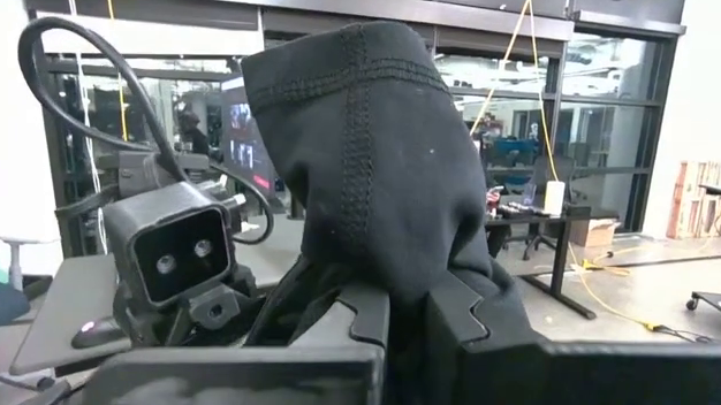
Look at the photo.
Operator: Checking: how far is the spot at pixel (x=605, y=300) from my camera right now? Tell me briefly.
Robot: Close to 314 cm.
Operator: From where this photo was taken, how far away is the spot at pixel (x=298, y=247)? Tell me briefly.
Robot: Looks like 115 cm.
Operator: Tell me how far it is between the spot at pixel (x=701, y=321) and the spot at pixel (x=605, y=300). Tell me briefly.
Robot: Around 63 cm, point to point.
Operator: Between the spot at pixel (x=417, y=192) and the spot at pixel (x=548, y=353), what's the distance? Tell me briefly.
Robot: Approximately 6 cm.
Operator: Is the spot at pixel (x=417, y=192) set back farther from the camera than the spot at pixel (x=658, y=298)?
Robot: No
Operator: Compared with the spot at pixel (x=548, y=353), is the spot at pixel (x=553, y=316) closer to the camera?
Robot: No
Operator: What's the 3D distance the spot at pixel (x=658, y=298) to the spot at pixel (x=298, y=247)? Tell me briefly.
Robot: Just about 350 cm.
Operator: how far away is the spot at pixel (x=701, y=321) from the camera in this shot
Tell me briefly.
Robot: Looks like 282 cm.
